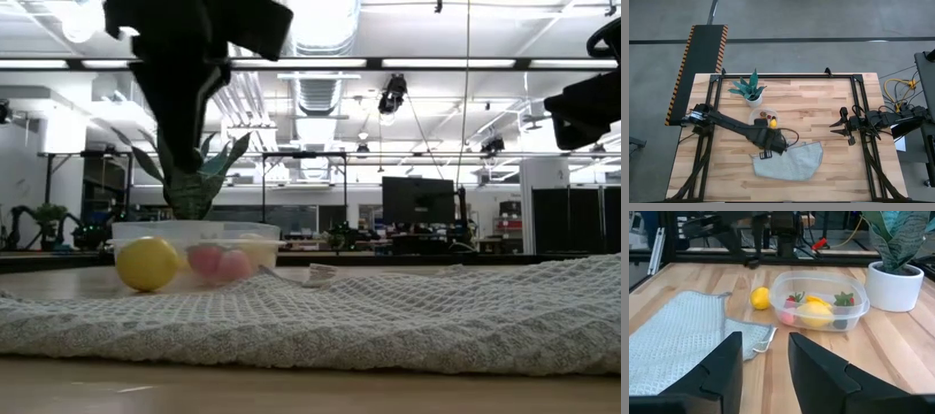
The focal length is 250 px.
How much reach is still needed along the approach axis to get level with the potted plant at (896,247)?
~35.0 centimetres
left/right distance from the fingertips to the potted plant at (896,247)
right by 25.3 centimetres
